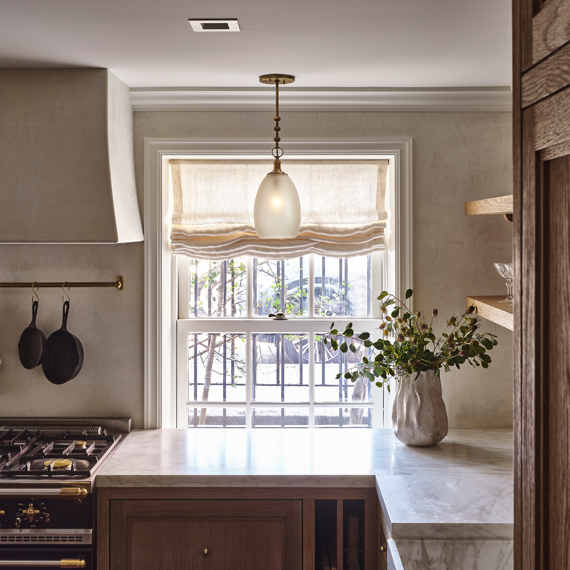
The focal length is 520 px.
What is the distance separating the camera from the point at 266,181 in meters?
1.91

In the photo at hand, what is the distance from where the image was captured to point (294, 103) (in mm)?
2207

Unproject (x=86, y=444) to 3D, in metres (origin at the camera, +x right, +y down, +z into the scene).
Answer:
(-0.78, 0.62, 2.04)

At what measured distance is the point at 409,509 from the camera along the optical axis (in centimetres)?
151

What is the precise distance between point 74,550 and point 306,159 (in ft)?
5.80

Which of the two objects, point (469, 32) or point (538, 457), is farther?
point (469, 32)

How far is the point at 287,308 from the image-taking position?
2.45 m

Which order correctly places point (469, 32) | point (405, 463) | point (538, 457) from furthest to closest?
1. point (405, 463)
2. point (469, 32)
3. point (538, 457)

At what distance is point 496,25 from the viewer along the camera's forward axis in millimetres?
1513

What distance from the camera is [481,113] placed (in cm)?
223

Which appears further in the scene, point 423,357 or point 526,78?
point 423,357

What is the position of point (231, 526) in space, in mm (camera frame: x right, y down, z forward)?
(-183, 824, 1775)

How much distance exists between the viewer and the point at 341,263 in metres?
2.43

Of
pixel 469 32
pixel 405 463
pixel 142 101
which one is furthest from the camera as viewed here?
pixel 142 101

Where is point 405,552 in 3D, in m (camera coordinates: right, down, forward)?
(0.34, 0.75, 1.45)

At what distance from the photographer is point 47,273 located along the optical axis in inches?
88.3

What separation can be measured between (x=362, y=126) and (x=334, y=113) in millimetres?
135

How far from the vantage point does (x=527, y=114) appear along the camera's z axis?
77 cm

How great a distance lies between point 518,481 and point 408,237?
5.00ft

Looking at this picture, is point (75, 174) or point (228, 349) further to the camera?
point (228, 349)

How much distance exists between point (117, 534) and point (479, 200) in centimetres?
188

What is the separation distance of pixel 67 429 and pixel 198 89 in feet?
4.99

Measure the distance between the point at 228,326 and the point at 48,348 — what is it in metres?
0.78
